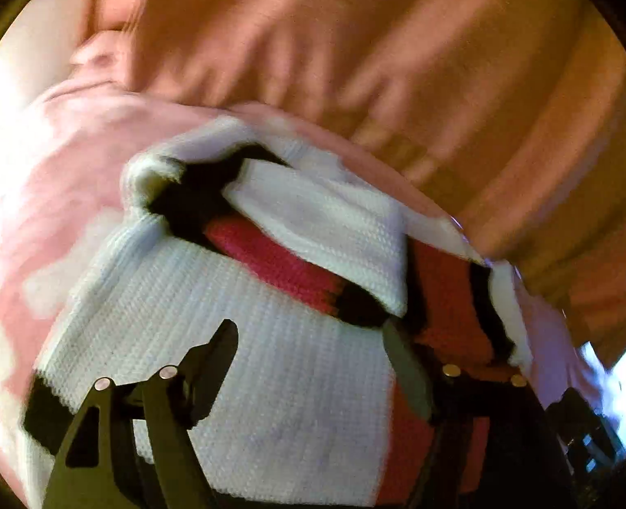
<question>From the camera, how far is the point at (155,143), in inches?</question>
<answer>About 8.8 in.</answer>
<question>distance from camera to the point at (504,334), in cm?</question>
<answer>About 23.7 cm.</answer>
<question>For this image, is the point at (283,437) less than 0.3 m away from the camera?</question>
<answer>Yes.</answer>
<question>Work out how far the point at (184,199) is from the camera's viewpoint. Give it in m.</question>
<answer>About 0.164 m.</answer>
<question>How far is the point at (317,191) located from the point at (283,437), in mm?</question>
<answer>About 189 mm.</answer>
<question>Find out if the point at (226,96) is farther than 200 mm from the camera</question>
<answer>Yes.</answer>
